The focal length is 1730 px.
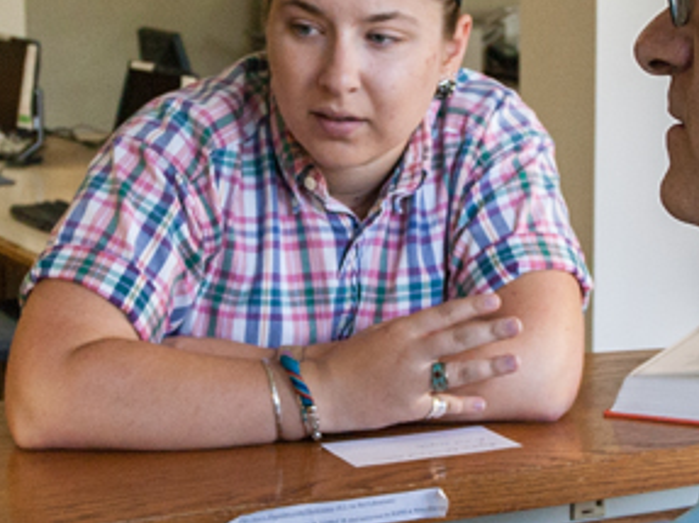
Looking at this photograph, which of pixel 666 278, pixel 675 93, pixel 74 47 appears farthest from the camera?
pixel 74 47

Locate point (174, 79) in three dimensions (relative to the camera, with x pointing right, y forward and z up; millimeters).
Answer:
(-424, 4171, 441)

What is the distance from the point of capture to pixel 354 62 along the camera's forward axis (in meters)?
1.67

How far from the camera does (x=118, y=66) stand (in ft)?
24.7

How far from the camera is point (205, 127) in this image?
1.74 m

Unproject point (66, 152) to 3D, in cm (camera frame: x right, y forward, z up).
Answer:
(-82, 499, 32)

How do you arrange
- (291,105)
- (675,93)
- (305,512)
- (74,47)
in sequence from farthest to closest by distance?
(74,47) > (291,105) > (305,512) > (675,93)

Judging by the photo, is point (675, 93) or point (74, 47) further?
point (74, 47)

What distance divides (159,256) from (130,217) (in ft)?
0.15

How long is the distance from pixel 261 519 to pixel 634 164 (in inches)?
81.8

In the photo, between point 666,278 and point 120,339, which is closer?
point 120,339

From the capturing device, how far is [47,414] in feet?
4.87

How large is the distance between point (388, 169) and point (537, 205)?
16cm

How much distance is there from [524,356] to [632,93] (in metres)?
1.73

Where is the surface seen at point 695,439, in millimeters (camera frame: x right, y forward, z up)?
(310, 1558, -159)

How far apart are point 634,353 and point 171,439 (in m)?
0.67

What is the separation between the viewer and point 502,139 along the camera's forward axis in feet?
5.89

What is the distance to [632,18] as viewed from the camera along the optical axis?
126 inches

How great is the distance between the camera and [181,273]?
170 cm

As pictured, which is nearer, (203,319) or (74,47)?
(203,319)

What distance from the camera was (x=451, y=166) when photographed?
69.6 inches

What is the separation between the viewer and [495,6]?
27.8ft

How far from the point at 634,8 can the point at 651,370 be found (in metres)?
1.66
